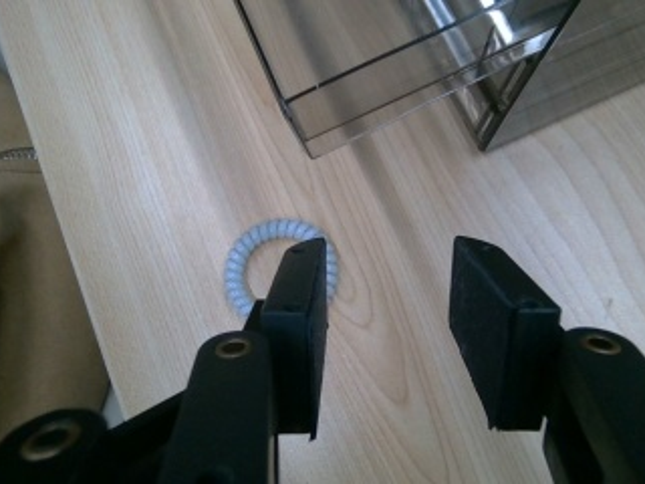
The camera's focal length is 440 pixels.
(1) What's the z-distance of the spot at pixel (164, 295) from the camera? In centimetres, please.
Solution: 21.2 centimetres
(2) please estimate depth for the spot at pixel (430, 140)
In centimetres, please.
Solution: 21.2 centimetres
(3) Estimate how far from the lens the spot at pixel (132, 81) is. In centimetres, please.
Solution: 23.7 centimetres
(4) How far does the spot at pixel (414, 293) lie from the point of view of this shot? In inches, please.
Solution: 7.8 inches
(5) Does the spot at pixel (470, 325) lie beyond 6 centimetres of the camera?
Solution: yes
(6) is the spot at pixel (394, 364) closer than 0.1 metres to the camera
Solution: no
